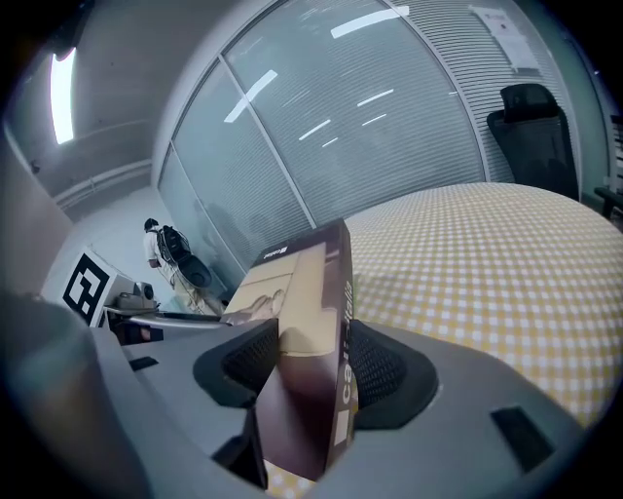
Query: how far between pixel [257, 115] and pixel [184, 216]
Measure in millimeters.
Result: Roughly 1688 mm in a straight line.
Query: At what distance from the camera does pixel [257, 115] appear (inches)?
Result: Estimated at 28.6 in.
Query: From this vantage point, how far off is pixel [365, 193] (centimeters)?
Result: That's 77.4 cm.
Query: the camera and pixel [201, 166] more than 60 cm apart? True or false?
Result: True.
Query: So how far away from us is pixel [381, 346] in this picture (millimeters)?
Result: 62 mm or so.
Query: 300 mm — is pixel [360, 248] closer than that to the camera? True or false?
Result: False.
